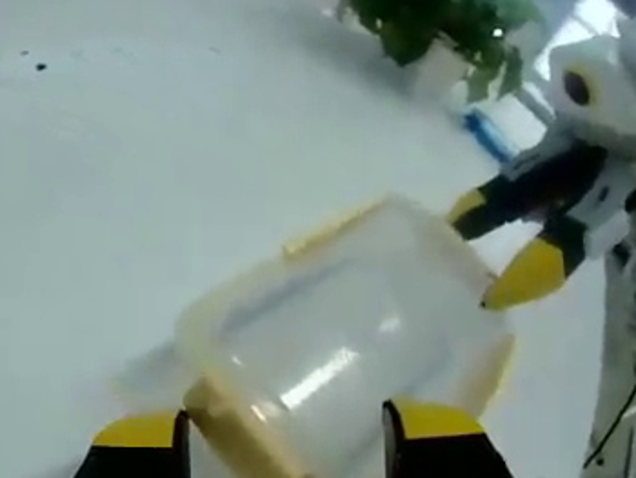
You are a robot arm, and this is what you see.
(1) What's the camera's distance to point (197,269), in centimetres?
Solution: It's about 21.8 cm away.
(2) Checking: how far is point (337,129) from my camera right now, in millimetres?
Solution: Its depth is about 412 mm.
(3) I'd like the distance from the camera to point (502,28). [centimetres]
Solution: About 50.3 cm from the camera.
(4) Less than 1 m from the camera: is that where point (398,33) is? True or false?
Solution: true
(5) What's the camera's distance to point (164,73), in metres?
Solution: Close to 0.331 m.
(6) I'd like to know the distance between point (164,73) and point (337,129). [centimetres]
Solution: I get 19.3 cm.
